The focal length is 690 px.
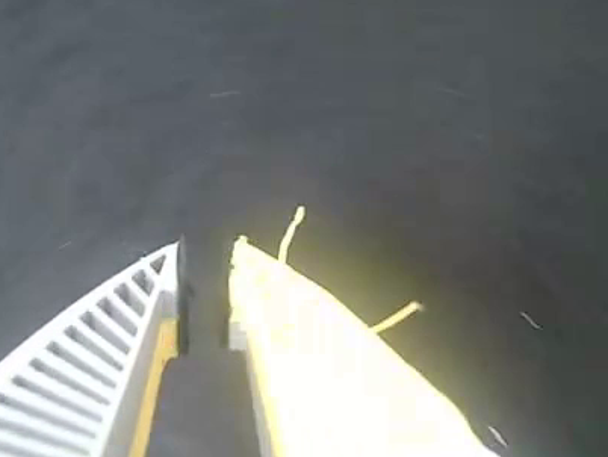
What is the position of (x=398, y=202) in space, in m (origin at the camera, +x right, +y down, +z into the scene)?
(0.029, -0.008, 0.214)

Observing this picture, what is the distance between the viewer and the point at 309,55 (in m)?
0.220

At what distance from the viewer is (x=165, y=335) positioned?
0.370 ft

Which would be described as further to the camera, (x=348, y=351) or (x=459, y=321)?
(x=459, y=321)

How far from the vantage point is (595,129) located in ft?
0.732

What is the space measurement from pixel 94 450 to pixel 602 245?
179mm

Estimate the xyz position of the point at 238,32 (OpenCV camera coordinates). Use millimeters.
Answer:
(-21, -64, 219)

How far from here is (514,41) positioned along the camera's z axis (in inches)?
8.89

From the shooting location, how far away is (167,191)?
20.9cm

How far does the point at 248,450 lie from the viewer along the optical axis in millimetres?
199

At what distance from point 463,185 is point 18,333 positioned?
0.141 meters

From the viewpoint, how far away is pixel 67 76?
212 millimetres

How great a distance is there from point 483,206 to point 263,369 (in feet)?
0.448

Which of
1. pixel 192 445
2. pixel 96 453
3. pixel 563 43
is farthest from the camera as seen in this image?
pixel 563 43

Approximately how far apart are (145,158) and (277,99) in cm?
4.6

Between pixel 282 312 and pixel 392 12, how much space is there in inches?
5.79

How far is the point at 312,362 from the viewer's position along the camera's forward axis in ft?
0.317

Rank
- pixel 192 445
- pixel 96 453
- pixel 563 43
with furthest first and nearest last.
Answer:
pixel 563 43
pixel 192 445
pixel 96 453

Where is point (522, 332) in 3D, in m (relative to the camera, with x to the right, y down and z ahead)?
(0.063, 0.030, 0.211)

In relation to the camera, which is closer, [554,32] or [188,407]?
[188,407]

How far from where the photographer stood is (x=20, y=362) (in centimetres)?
9.3

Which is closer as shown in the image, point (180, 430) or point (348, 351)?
point (348, 351)

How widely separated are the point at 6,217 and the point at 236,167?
0.235ft
